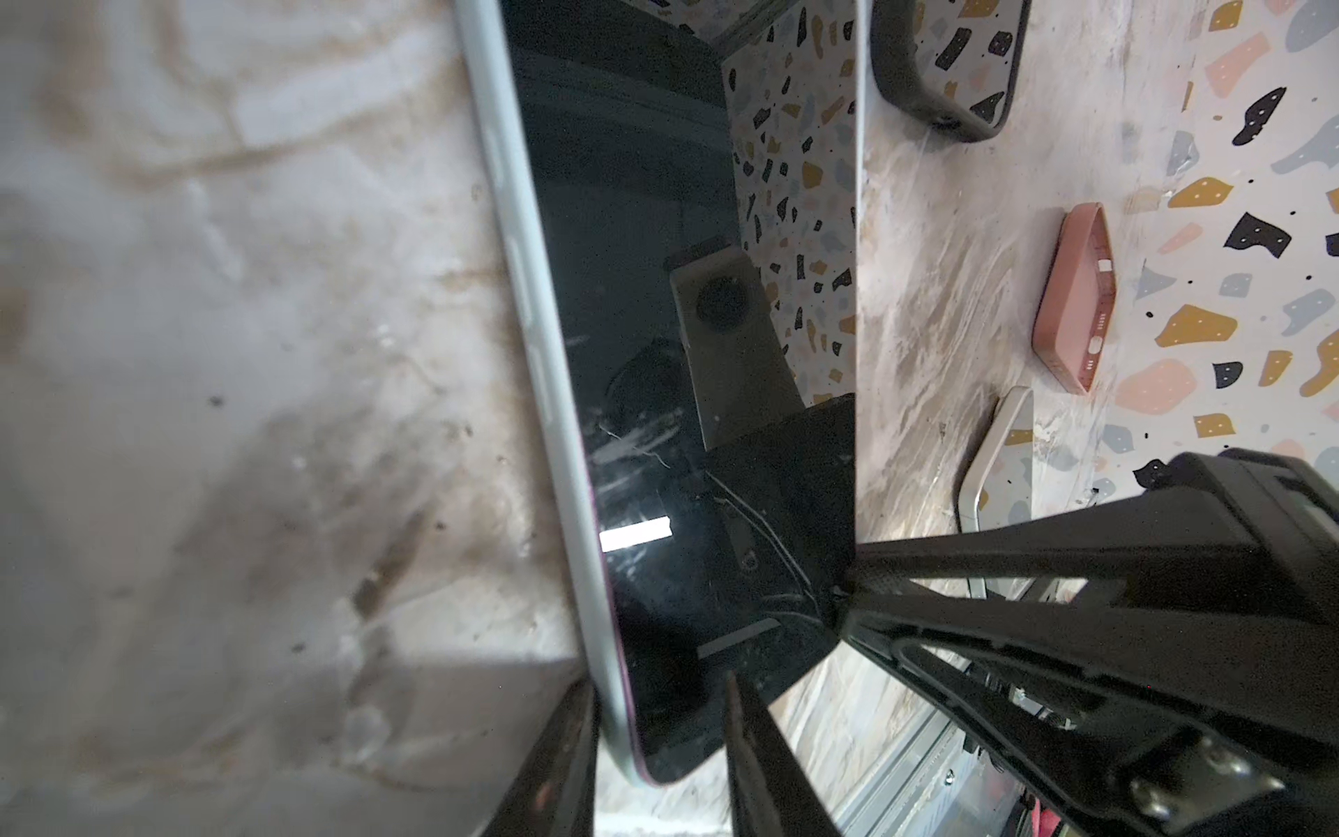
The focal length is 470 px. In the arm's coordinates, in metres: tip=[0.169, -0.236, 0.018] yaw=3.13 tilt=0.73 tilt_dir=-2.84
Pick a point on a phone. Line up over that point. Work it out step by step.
Phone: pixel (699, 460)
Spot straight below the gripper: (653, 710)
Error right in the picture ≈ 0.011 m
Error up in the picture ≈ 0.046 m
Picture right, in the arm's axes = (cos(yaw), sin(yaw)) = (cos(3.13), sin(3.13)) = (-1.000, 0.012)
Picture up, in the arm's axes = (-sin(yaw), cos(yaw)) = (-0.012, -1.000)
Move = error right * picture right + error up * picture up = 0.011 * (-1.000, 0.012) + 0.046 * (-0.012, -1.000) = (-0.012, -0.046) m
Goal = tip + move = (0.169, -0.236) + (-0.012, -0.046) = (0.157, -0.282) m
Distance to move = sqrt((-0.012)^2 + (-0.046)^2) = 0.048 m
Already lined up (within 0.02 m)? 0.048 >= 0.02, so no
